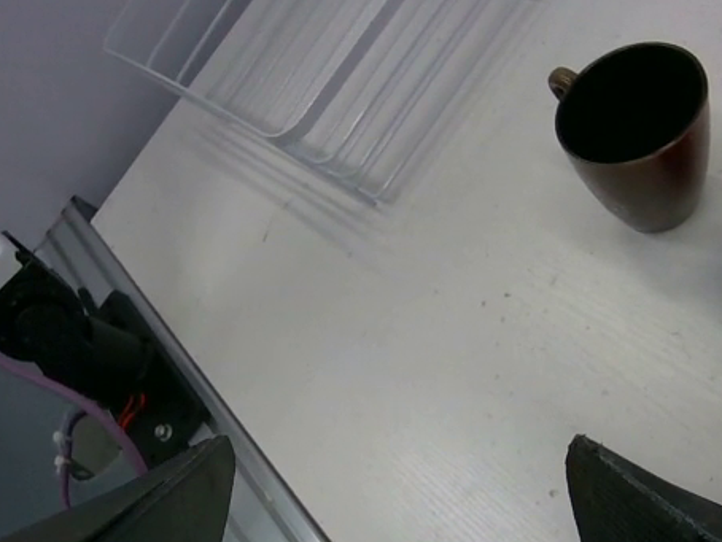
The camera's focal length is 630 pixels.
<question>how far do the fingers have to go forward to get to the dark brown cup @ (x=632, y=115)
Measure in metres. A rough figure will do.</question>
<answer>The approach-axis offset between the TCP and the dark brown cup @ (x=632, y=115) is 0.22 metres.</answer>
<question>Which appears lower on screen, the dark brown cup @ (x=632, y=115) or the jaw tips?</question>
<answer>In the image, the jaw tips appear lower than the dark brown cup @ (x=632, y=115).</answer>
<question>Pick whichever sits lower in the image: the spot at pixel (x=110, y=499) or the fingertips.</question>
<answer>In the image, the spot at pixel (x=110, y=499) appears lower than the fingertips.</answer>
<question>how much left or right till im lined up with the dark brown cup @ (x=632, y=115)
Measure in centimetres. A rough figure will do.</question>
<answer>The side offset from the fingertips to the dark brown cup @ (x=632, y=115) works out to 12 centimetres right.</answer>
